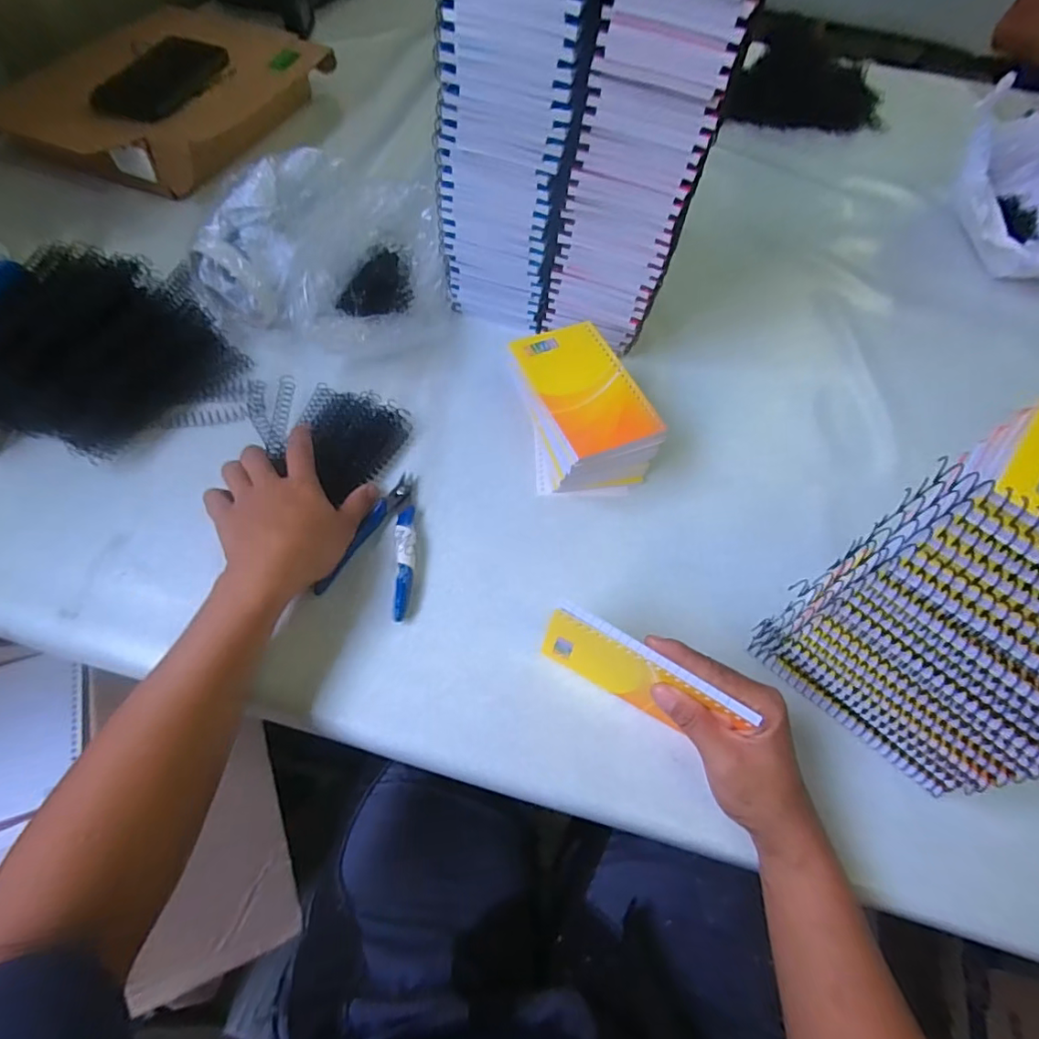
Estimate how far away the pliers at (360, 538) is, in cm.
42.2
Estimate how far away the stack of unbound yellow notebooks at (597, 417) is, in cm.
46.0
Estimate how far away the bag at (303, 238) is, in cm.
50.0
